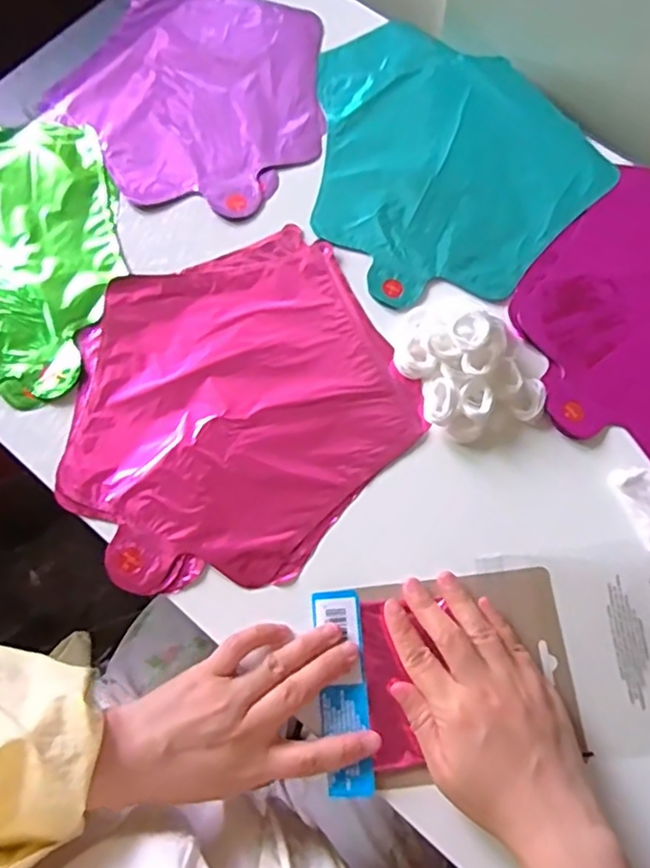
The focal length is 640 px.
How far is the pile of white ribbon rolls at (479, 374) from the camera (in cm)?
43.0
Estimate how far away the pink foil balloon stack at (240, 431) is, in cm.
43.7
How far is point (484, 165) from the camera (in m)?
0.517
